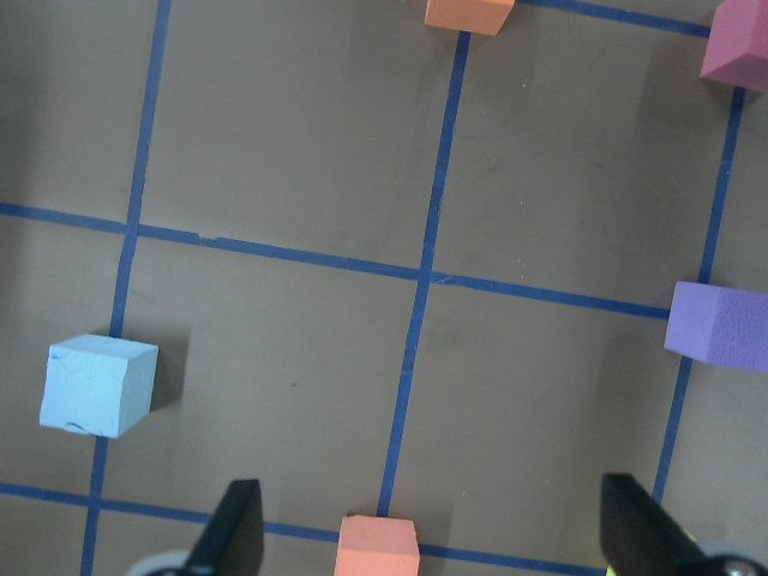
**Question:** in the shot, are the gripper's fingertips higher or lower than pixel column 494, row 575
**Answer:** Higher.

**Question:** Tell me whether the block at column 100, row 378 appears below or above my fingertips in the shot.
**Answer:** Above.

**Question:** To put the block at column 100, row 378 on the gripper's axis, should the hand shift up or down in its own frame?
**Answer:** Down.

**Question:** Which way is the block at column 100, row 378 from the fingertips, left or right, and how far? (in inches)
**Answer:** Left 8.8 in.

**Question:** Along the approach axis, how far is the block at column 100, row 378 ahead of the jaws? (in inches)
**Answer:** About 9.7 in.

